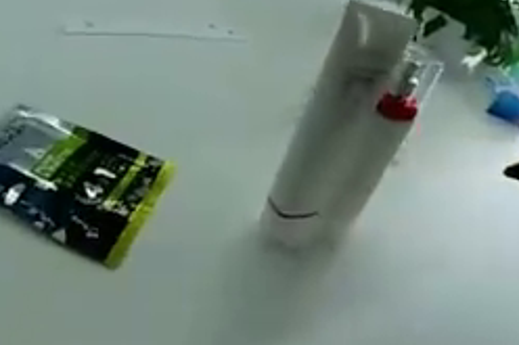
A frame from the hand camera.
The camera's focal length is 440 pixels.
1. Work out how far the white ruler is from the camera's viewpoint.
50.3 cm
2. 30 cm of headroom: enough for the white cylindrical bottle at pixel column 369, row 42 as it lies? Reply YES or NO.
YES
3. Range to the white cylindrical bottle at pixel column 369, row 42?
24.6 cm
